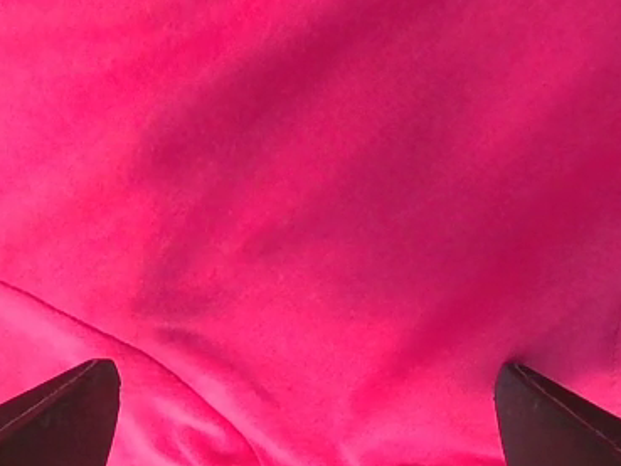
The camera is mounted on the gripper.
1. Is pixel column 367, row 179 nearer to the camera than pixel column 152, row 463, or the other way round?
pixel column 367, row 179
2. Compute the depth of pixel column 428, row 229 in camera coordinates. [cm] Spell it out.
fourteen centimetres
3. What's the distance to pixel column 566, row 78 from the camera position (cm)? Spell it out.
twelve centimetres
4. Check: pixel column 260, row 301 nearer than 30 centimetres to camera?
yes
